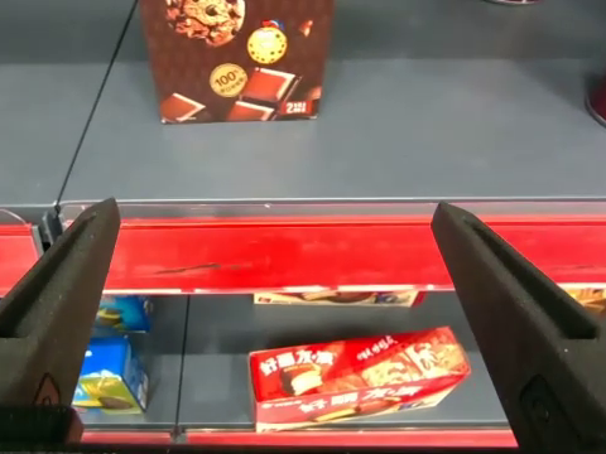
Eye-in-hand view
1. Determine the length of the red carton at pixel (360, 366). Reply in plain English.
Around 22.7 centimeters long.
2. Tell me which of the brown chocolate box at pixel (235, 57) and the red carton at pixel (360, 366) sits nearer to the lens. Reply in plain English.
The brown chocolate box, I think.
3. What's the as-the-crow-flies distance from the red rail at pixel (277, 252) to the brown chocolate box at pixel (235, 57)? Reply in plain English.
approx 10.0 centimeters
